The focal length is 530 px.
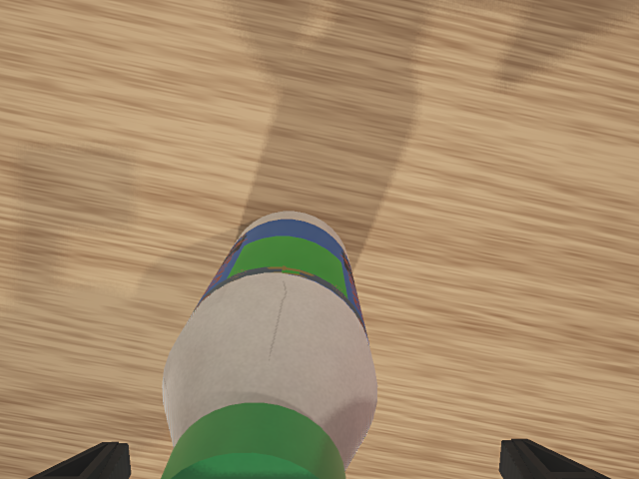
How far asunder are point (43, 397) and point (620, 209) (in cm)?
24.5

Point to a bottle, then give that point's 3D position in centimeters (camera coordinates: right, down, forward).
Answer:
[273,361], at (-0.8, 2.2, 9.6)

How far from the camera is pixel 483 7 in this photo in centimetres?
18.8

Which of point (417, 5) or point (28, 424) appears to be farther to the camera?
point (28, 424)

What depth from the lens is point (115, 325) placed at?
0.703 ft

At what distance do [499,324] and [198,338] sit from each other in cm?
14.7

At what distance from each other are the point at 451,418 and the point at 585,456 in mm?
62

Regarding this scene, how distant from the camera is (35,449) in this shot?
0.23 m

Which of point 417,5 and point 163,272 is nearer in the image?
point 417,5

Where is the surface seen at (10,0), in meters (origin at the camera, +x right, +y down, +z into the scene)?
(-0.108, -0.084, 0.186)

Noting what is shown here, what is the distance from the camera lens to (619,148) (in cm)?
20.0

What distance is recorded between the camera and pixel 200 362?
0.10 m

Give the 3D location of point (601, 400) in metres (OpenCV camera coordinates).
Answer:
(0.119, 0.068, 0.224)

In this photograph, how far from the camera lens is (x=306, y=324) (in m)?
0.11

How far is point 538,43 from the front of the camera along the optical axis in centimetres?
19.1

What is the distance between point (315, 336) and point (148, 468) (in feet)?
0.54

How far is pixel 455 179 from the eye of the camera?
0.20 metres

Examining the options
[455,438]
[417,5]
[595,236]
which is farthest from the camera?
[455,438]
